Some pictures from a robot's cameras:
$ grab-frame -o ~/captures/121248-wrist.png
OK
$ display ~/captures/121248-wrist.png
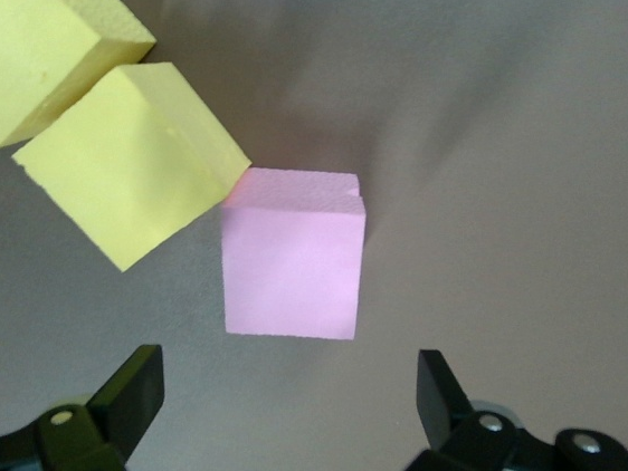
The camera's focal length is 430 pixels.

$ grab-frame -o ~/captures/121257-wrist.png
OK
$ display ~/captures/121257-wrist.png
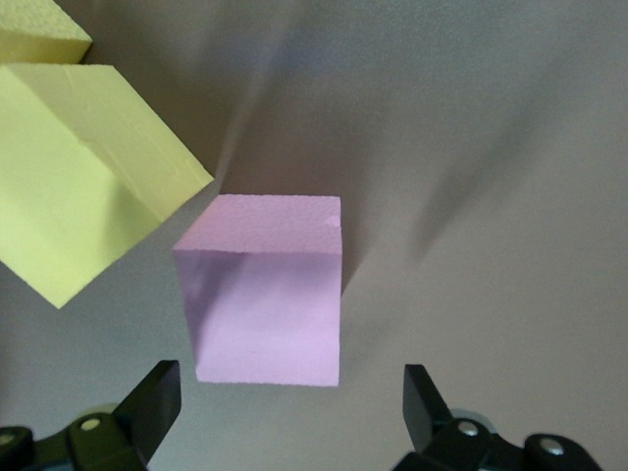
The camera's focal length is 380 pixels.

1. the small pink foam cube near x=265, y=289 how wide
about 5.7 cm
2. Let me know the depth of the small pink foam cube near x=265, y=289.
about 13.3 cm
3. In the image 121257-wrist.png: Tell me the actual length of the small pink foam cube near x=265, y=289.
about 8.2 cm
